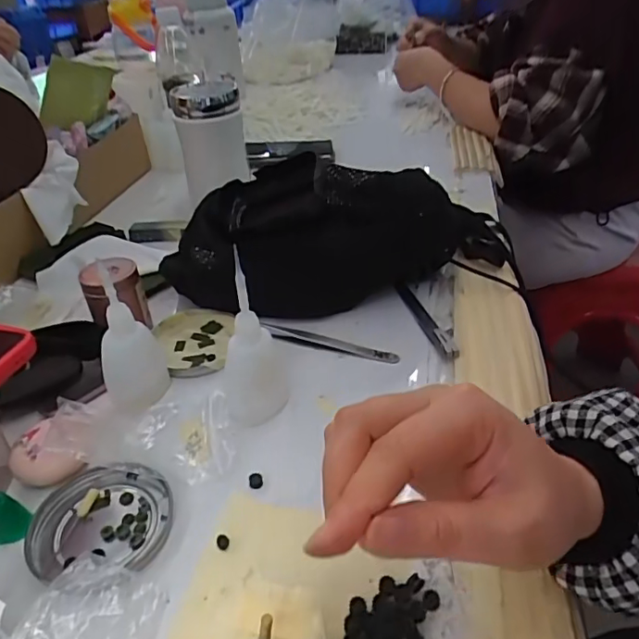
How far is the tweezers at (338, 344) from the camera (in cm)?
43.8
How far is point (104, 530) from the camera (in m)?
0.31
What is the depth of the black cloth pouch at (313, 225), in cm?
47.8
